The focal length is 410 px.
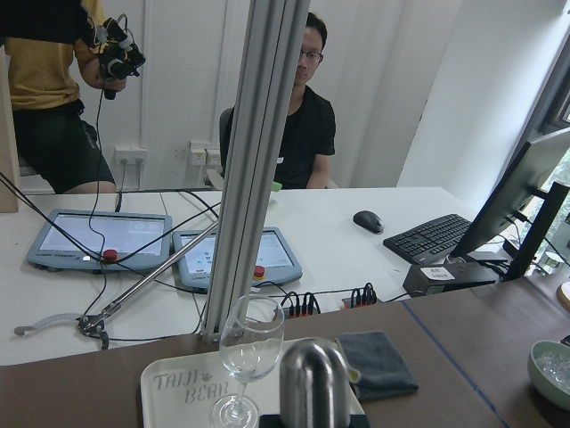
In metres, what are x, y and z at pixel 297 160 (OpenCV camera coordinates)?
(0.054, -0.240, 1.789)

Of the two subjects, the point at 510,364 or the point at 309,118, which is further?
the point at 309,118

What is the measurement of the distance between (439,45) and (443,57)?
0.066 m

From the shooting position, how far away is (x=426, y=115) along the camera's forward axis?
229.5cm

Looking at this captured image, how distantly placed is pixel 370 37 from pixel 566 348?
7.037ft

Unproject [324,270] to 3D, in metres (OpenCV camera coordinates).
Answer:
(0.104, 0.143, 1.097)

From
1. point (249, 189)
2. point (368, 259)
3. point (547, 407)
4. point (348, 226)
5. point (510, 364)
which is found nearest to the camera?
point (249, 189)

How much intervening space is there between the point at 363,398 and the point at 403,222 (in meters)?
0.894

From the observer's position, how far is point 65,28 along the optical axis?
36.36 inches

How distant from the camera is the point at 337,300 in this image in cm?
99.3

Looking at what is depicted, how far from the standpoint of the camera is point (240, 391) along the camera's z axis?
0.600 meters

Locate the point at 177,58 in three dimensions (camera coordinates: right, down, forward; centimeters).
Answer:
(-59.2, -86.8, 227.7)

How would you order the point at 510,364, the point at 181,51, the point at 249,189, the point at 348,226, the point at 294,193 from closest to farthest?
the point at 249,189
the point at 510,364
the point at 348,226
the point at 294,193
the point at 181,51

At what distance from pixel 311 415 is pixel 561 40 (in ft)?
9.861

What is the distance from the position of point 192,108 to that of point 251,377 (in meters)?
2.197

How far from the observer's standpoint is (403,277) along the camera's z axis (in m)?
1.147

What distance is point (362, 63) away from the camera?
257.8cm

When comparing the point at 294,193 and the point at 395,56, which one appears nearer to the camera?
the point at 294,193

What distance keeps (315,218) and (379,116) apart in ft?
4.698

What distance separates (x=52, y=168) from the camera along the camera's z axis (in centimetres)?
134.5

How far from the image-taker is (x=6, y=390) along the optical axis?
0.548 metres

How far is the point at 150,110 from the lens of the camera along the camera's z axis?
92.91 inches

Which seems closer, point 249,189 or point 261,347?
point 261,347
